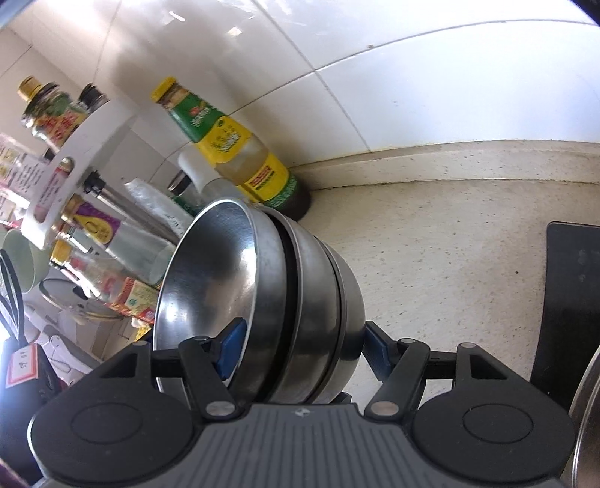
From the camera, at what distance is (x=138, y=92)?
351 mm

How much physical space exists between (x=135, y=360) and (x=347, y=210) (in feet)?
1.043

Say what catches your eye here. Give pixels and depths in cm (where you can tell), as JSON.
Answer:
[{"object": "nested bowls", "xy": [300, 293]}, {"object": "worktop", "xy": [450, 244], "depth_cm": 24.4}]

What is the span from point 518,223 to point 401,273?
0.132m

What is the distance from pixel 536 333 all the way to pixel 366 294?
0.559 feet

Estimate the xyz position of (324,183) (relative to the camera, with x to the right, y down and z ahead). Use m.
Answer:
(0.033, -0.111, 0.393)

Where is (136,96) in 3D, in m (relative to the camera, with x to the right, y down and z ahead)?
(-0.288, -0.284, 0.361)

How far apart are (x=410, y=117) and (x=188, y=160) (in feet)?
1.161

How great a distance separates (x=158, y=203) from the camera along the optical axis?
32.6 cm

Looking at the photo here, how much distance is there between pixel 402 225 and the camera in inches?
11.48

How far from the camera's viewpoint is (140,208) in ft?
1.236

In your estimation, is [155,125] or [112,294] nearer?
[112,294]

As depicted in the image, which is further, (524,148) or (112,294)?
(112,294)

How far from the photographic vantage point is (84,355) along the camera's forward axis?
1.880 feet

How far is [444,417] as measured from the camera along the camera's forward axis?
0.049 m

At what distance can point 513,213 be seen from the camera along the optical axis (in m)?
0.213

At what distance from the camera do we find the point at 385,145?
0.299 m

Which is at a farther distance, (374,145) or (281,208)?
(281,208)
